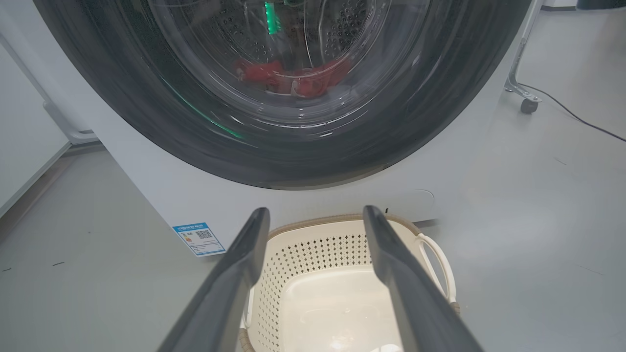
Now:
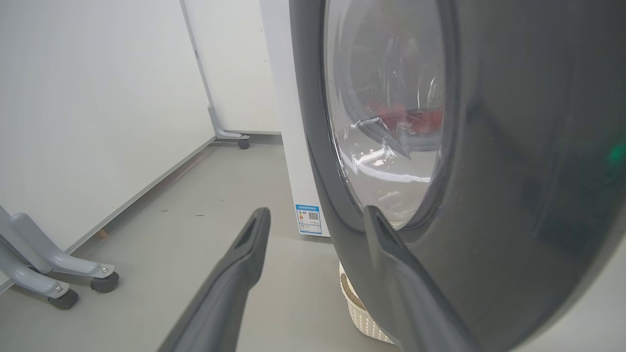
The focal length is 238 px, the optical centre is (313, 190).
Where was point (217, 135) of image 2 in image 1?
[71, 140]
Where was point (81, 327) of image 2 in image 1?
out of view
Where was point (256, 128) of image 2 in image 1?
hidden
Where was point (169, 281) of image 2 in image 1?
out of view
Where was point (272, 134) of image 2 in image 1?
hidden
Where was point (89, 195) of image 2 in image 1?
out of view
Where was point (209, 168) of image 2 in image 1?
[69, 189]
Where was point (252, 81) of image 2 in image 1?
hidden
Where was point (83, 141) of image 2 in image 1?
out of view
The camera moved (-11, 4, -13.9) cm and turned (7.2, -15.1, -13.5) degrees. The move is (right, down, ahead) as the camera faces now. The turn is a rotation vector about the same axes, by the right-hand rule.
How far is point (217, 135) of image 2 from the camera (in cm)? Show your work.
In image 1: (71, 140)
Lens distortion: too large to triangulate
Depth ≈ 129.7 cm
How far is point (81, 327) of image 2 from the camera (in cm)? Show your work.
In image 1: out of view, so can't triangulate
Depth ≈ 53.3 cm
